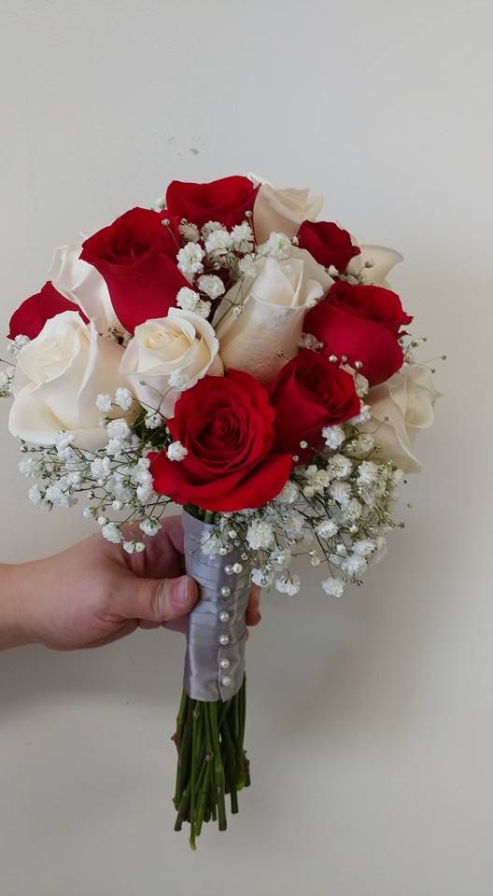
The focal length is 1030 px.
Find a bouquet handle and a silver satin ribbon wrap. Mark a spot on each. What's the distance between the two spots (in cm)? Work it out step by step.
Bouquet handle: pixel (213, 685), depth ≈ 73.5 cm
Silver satin ribbon wrap: pixel (211, 622), depth ≈ 72.5 cm
Gap across the image ≈ 4.7 cm
Depth gap = 73.5 - 72.5 = 1.0 cm
Straight-line distance = √(gap across the image² + depth gap²) = √(4.7² + 1.0²) = 4.8 cm
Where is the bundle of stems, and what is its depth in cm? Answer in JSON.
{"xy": [208, 761], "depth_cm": 74.8}
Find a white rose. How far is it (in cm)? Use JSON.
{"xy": [64, 382], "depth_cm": 62.0}
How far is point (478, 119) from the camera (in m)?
0.837
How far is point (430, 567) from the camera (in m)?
0.884
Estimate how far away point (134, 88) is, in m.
0.819
